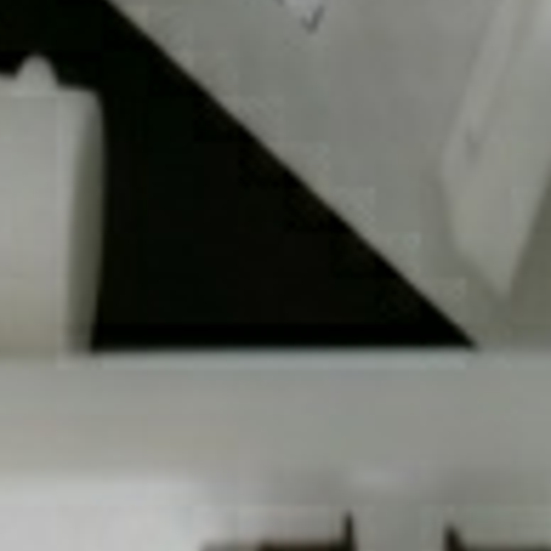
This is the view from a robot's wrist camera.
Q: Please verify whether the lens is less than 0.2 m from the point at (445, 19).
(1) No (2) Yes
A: 2
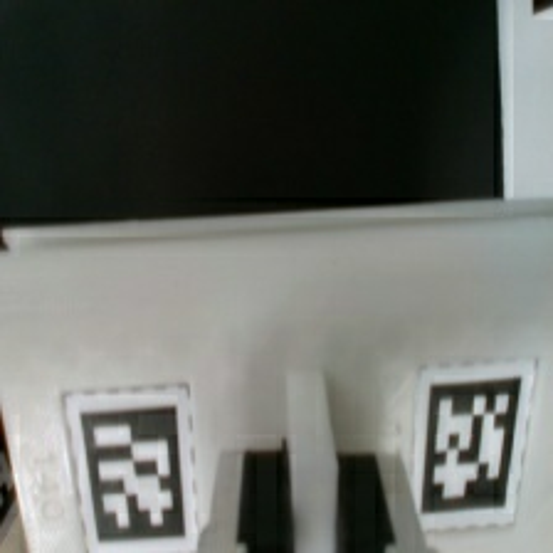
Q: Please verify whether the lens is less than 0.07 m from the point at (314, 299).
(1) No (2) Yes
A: 1
